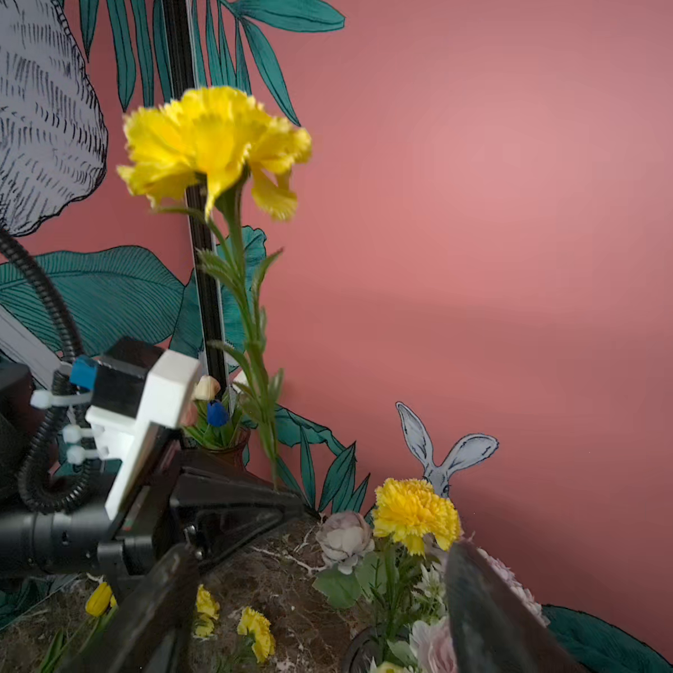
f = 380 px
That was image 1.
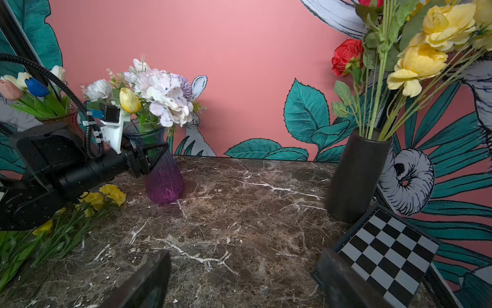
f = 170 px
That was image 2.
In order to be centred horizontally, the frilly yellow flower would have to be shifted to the left.
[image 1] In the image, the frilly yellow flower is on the left.
